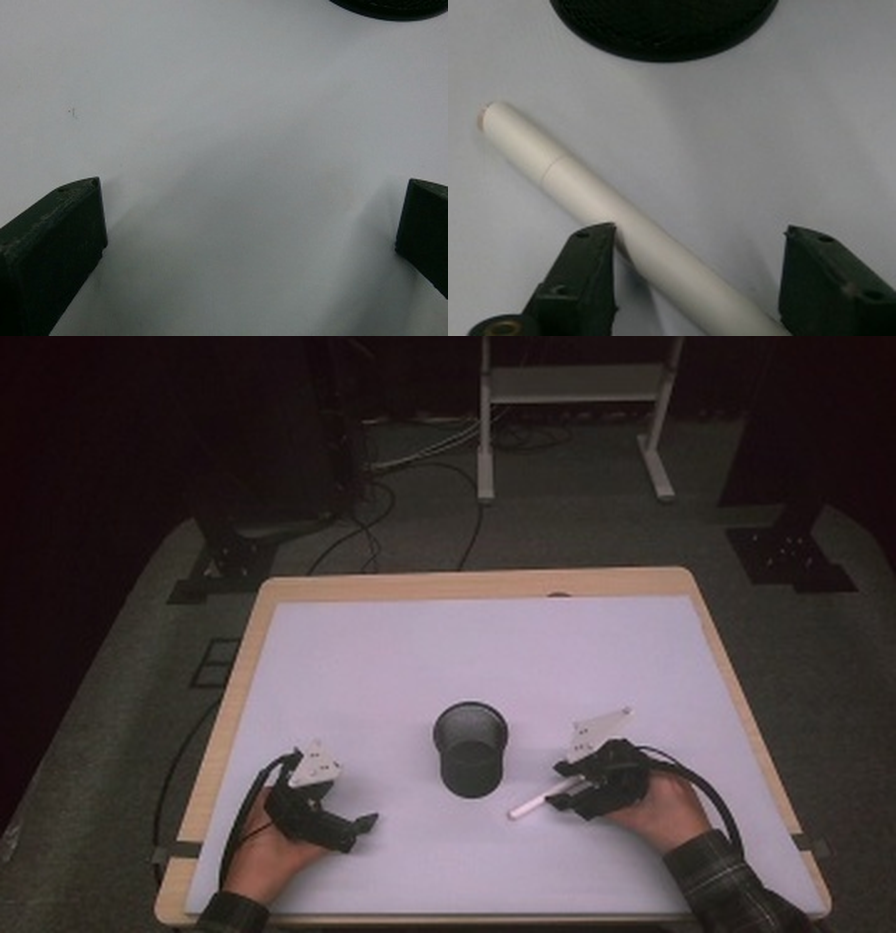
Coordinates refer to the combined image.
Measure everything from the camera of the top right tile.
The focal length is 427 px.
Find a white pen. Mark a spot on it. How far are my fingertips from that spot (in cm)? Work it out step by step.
Where the fingertips would meet: pixel (690, 251), depth ≈ 11.2 cm
White pen: pixel (634, 227), depth ≈ 10.5 cm
Ahead = object depth - fingertip depth = 10.5 - 11.2 = -0.7 cm
Right of the fingertips ≈ -1.4 cm
Down from the fingertips ≈ -0.6 cm
Total distance = √(ahead² + right² + down²) = √((-0.7)² + (-1.4)² + (-0.6)²) = 1.7 cm
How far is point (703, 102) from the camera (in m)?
0.130
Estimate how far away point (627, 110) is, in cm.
12.9
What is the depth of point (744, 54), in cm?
13.6
